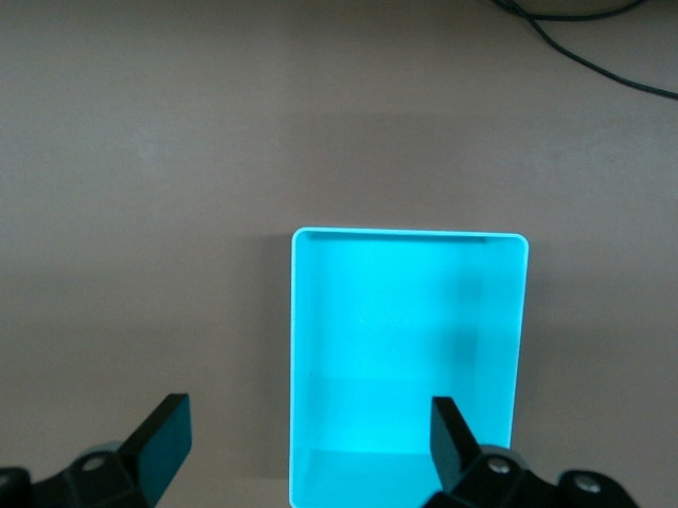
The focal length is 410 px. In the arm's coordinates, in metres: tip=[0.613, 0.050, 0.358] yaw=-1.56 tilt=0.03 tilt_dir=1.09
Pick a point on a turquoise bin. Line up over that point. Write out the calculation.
Turquoise bin: pixel (408, 316)
Where the gripper would land: (337, 273)
Offset right in the image ≈ 0.091 m
Offset up in the image ≈ -0.058 m
Image right, in the arm's axes = (cos(yaw), sin(yaw)) = (cos(-1.56), sin(-1.56)) = (0.011, -1.000)
Image up, in the arm's axes = (-sin(yaw), cos(yaw)) = (1.000, 0.011)
Move = offset right * image right + offset up * image up = 0.091 * (0.011, -1.000) + (-0.058) * (1.000, 0.011) = (-0.057, -0.092) m
New position = tip + move = (0.613, 0.050) + (-0.057, -0.092) = (0.556, -0.042) m
Length of the move = sqrt((-0.057)^2 + (-0.092)^2) = 0.108 m
Lined up before moving (within 0.02 m)? 0.108 >= 0.02, so no
